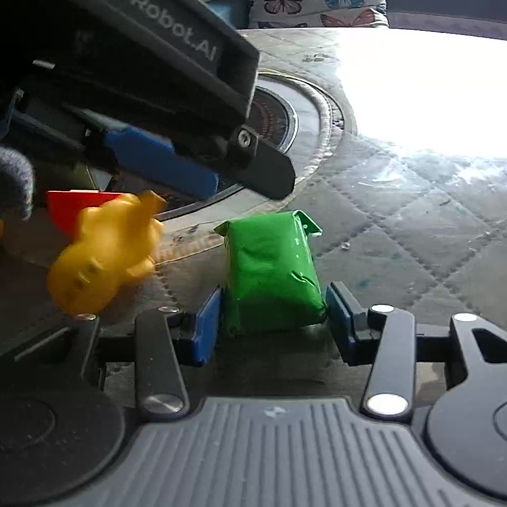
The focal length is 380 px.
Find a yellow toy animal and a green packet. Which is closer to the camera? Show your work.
Yellow toy animal: at (102, 253), depth ≈ 16.0 cm
Green packet: at (271, 273), depth ≈ 13.4 cm
Depths: 13.4 < 16.0
Answer: green packet
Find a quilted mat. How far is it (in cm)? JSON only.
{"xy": [454, 235], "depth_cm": 20.4}
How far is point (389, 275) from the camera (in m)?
0.19
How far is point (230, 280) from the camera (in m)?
0.14
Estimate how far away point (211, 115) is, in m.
0.09
